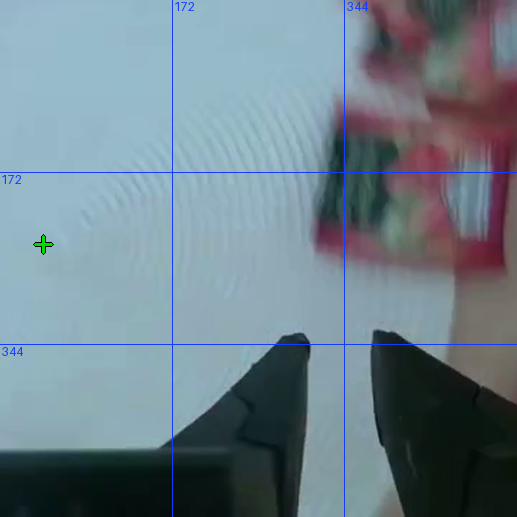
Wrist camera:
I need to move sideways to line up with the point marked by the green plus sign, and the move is thirteen centimetres left.
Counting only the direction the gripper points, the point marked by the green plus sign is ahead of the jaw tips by twelve centimetres.
